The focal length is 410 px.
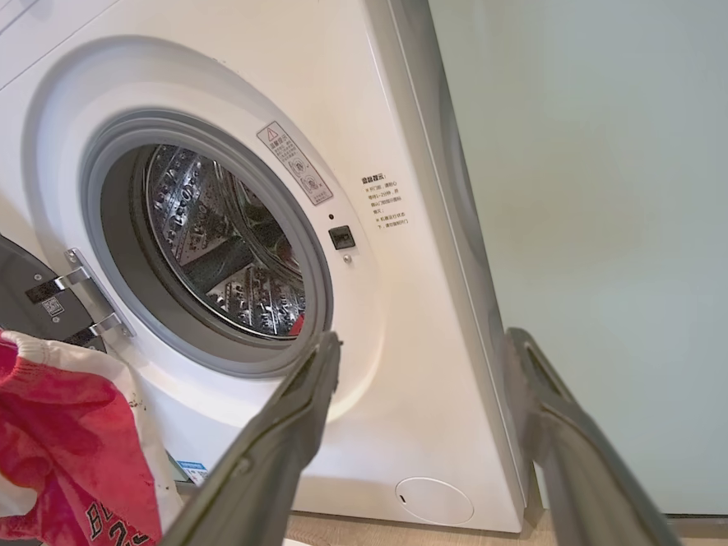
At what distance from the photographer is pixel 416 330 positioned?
1.309ft

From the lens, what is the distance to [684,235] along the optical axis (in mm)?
274

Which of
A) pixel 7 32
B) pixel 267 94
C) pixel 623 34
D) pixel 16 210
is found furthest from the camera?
pixel 16 210

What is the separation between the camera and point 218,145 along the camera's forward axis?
15.62 inches

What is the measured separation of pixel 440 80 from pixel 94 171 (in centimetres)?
40.4

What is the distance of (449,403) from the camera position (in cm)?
43.3

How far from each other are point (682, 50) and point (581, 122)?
7.2 cm

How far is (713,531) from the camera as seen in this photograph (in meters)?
0.436

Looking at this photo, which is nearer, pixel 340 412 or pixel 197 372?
pixel 340 412

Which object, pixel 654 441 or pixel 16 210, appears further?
pixel 16 210

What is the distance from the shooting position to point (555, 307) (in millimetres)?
338

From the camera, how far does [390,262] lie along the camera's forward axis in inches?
14.58

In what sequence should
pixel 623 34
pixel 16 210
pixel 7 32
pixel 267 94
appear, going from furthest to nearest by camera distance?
pixel 16 210, pixel 7 32, pixel 267 94, pixel 623 34

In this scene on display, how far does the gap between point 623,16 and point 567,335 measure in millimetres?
252

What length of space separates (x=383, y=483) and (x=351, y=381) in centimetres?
18.3

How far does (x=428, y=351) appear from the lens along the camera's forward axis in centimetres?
40.8

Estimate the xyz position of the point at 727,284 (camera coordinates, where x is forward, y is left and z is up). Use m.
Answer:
(0.277, -0.287, -0.009)

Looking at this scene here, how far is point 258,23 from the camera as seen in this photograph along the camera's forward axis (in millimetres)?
315

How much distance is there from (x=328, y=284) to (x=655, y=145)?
321 mm

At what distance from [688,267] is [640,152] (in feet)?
0.340

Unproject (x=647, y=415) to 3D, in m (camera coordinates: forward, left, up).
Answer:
(0.357, -0.279, -0.142)

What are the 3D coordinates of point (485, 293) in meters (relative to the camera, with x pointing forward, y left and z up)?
(0.367, -0.115, -0.020)
